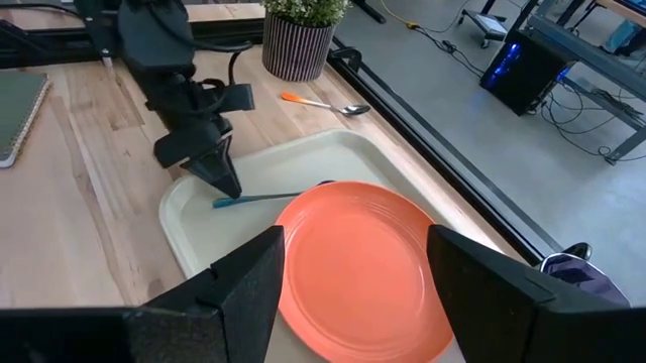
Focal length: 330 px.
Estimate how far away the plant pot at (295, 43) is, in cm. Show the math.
Physical size ≈ 12.8 cm
Edges: (264, 43), (325, 56)
Apparent size = √((325 − 264)² + (56 − 43)²) = 62 px
Distance from the camera = focal length × physical size / apparent size = 330 × 12.8 / 62 = 68.1 cm
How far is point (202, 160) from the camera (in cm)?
38.5
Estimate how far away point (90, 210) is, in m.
0.410
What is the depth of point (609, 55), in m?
2.684
